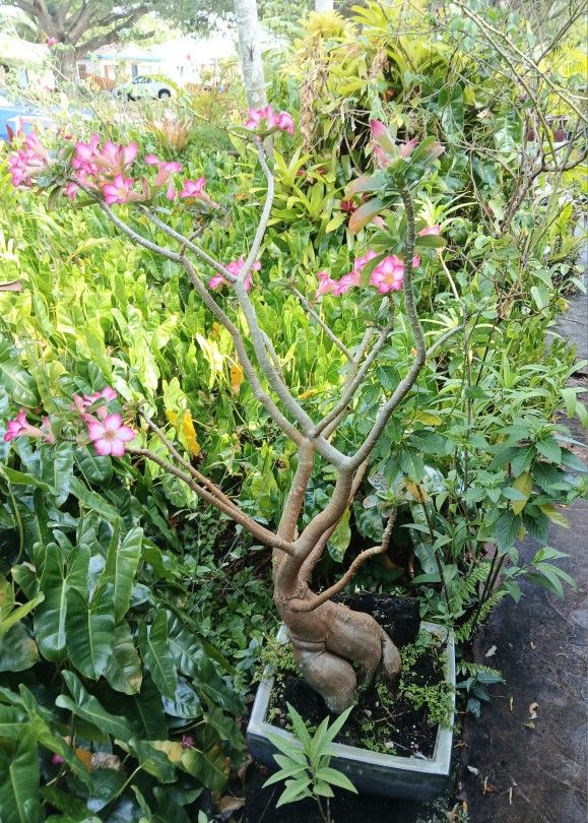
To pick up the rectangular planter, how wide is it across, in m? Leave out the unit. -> 0.32
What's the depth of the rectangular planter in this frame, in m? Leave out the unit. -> 1.47
